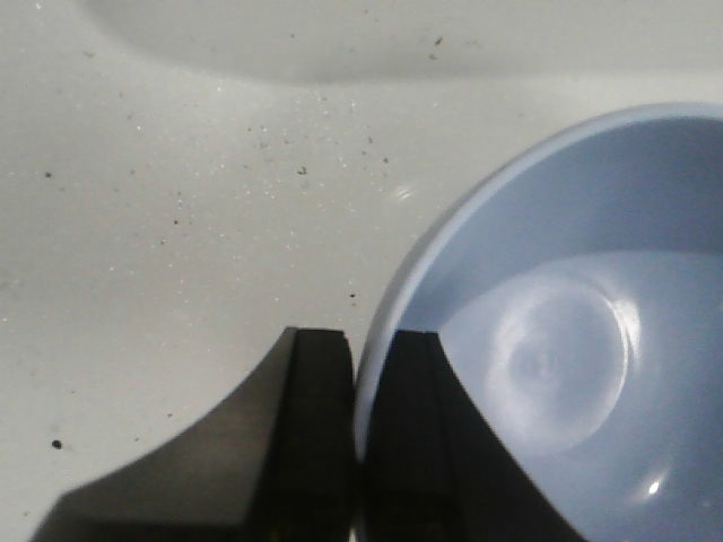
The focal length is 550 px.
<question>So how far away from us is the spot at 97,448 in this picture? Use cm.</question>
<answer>About 17.7 centimeters.</answer>
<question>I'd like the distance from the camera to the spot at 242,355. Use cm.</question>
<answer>Its depth is about 17.9 centimeters.</answer>
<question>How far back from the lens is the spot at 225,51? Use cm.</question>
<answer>Around 17.2 centimeters.</answer>
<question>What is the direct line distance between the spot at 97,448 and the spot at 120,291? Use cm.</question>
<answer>Around 5.0 centimeters.</answer>
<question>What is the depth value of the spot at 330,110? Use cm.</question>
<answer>I'd estimate 17.6 centimeters.</answer>
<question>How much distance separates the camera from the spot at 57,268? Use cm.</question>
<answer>It's 17.2 centimeters away.</answer>
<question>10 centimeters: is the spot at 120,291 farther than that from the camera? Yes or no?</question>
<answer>Yes</answer>
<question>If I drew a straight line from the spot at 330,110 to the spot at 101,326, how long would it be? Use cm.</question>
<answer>About 9.9 centimeters.</answer>
